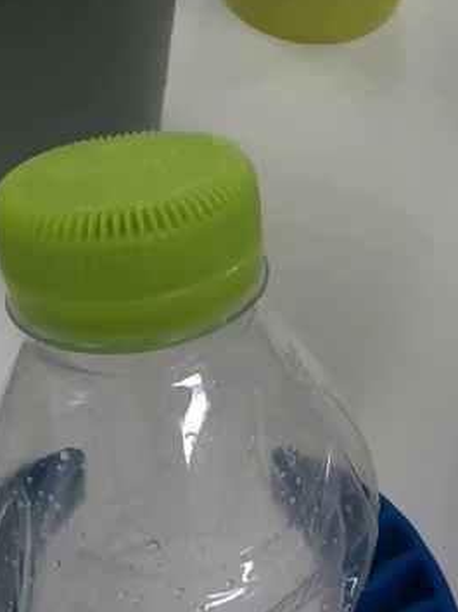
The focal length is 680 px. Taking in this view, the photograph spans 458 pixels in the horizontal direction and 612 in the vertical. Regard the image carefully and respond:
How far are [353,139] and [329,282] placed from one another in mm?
125

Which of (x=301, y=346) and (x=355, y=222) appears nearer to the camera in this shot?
(x=301, y=346)

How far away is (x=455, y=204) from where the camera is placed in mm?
481

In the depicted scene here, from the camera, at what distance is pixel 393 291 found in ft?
1.46

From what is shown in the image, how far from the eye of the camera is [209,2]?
0.56m

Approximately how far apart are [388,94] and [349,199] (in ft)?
0.36

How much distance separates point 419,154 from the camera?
0.50m

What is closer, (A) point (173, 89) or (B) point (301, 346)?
(B) point (301, 346)

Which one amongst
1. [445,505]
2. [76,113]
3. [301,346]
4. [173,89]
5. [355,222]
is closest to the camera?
[76,113]

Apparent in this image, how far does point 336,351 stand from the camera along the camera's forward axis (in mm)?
422

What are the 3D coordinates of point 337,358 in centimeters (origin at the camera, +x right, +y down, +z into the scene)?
(6.5, 3.1, 42.0)

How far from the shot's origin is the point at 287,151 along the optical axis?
491 millimetres

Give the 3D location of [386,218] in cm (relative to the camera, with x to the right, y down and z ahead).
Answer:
(10.7, -6.0, 47.1)

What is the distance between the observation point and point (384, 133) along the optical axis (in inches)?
19.96

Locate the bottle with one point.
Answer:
[166,498]

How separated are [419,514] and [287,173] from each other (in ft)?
0.78

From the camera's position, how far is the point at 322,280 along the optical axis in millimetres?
444

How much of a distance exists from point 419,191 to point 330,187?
0.06 meters
